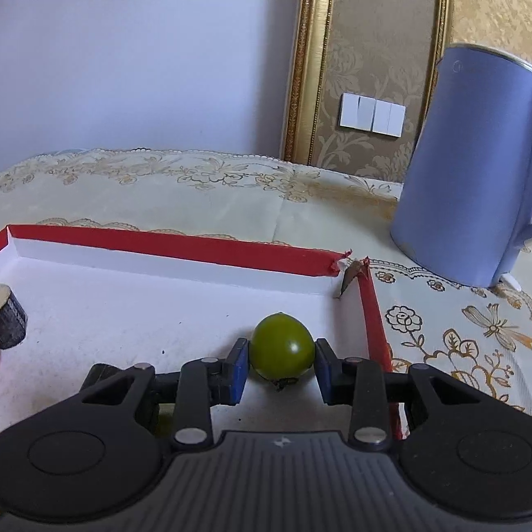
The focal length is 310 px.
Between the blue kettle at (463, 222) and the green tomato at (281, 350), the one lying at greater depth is the blue kettle.
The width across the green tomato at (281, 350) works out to 29 mm.
